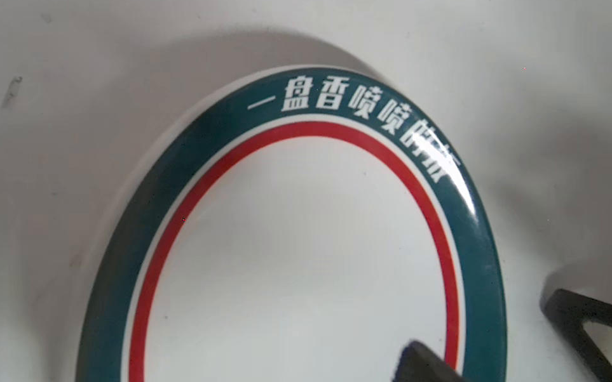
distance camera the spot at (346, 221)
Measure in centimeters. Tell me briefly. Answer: Close to 18.9 cm.
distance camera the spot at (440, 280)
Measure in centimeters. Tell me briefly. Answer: Close to 21.4 cm.
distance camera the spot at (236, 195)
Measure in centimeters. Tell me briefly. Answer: Close to 15.4 cm.
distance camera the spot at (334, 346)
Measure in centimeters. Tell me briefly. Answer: Close to 18.6 cm.
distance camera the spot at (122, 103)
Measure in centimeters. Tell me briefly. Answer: Close to 12.6 cm.
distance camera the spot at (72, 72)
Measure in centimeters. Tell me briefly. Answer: Close to 11.5 cm.
